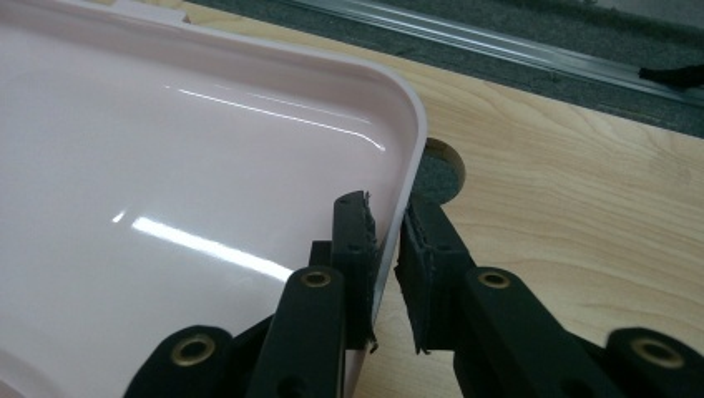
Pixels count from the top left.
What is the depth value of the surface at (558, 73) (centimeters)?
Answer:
About 99.9cm
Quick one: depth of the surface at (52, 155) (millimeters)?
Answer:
About 178mm
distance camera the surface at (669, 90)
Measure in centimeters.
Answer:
About 96.7cm
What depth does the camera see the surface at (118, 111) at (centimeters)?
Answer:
About 18.6cm
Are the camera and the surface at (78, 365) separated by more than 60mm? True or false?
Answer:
True
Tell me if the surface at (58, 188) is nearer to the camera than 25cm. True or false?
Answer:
True
